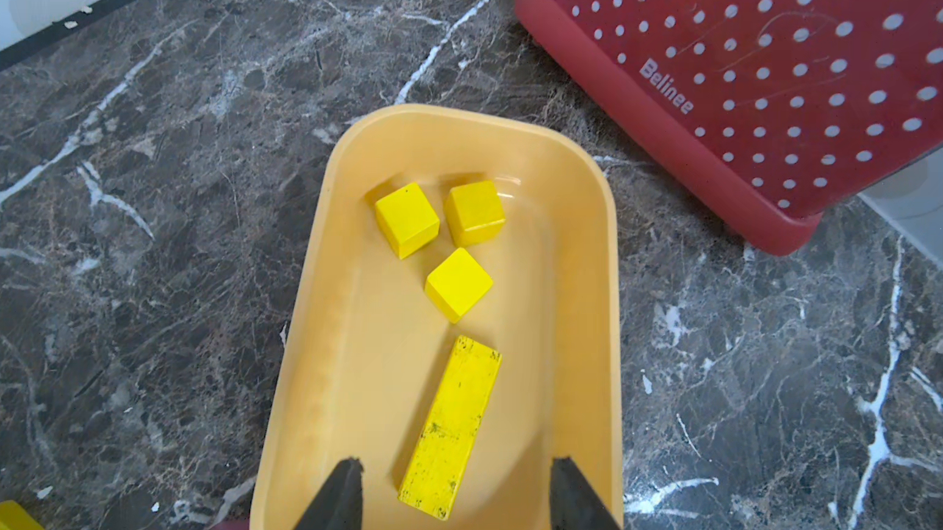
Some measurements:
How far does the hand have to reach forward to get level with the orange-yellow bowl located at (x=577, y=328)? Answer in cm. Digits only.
14
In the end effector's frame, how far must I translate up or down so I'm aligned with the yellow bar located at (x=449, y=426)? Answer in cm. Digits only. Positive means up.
-10
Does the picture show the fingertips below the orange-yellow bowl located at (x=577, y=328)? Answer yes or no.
Yes
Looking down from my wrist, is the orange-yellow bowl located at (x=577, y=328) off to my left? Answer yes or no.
No
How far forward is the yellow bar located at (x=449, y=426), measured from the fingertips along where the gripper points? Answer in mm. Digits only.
104
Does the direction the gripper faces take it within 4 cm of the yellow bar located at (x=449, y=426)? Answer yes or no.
No
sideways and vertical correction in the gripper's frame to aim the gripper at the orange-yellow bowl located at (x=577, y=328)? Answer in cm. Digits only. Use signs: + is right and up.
(7, -6)
